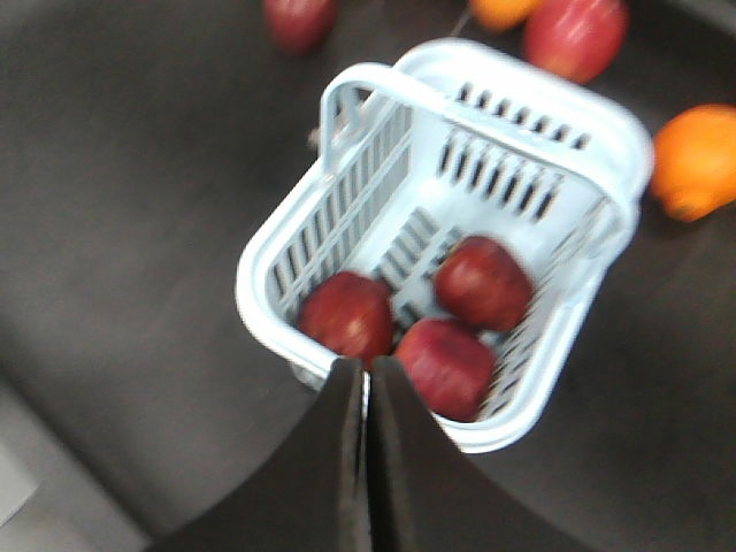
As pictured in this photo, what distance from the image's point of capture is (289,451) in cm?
8.0

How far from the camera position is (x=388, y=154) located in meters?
0.472

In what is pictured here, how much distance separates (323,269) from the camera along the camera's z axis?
459mm

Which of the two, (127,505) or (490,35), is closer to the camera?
(127,505)

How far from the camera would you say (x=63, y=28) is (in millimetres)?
648

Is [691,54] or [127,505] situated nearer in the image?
[127,505]

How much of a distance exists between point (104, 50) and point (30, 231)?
0.790 feet

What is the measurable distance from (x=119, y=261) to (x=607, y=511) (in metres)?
0.453

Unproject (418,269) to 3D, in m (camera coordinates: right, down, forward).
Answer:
(0.045, 0.002, 0.519)

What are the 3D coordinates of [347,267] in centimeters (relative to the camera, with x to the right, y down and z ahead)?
(-1.9, 0.0, 50.9)

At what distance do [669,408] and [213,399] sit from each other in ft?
1.221

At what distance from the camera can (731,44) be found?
1.948ft

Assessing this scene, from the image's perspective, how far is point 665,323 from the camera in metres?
0.506

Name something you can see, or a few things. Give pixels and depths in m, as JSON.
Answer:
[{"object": "basket", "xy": [268, 265], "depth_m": 0.359}]

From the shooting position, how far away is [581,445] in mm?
452

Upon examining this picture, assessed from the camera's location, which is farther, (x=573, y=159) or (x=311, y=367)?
(x=311, y=367)

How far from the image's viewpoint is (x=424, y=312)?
499mm

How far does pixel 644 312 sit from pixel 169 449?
1.372 ft
